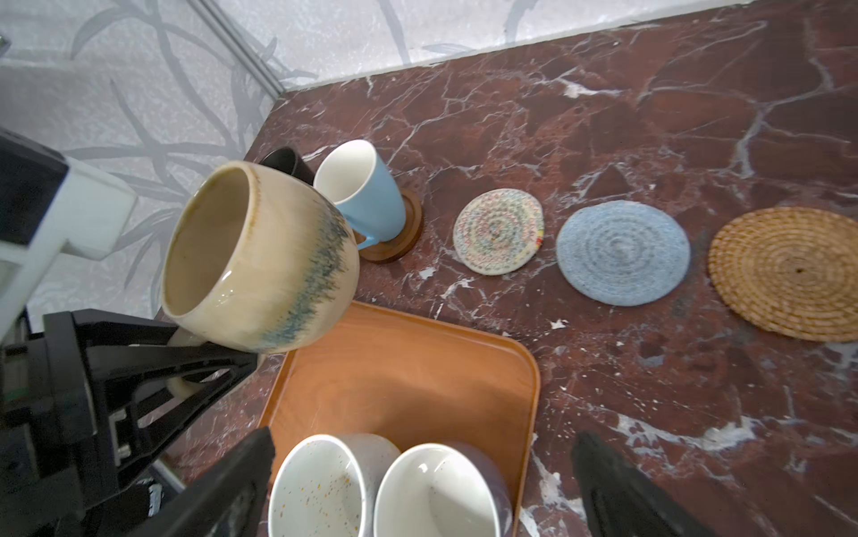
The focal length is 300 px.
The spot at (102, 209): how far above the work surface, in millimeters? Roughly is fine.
279 millimetres

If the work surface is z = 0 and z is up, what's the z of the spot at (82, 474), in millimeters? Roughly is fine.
245 millimetres

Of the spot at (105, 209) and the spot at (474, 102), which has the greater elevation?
The spot at (105, 209)

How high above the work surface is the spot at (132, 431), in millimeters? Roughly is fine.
224 millimetres

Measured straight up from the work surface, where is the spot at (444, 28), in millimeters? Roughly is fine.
24 millimetres

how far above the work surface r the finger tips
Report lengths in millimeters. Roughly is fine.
220 millimetres

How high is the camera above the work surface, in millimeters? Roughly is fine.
318 millimetres

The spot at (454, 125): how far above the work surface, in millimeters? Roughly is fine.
0 millimetres

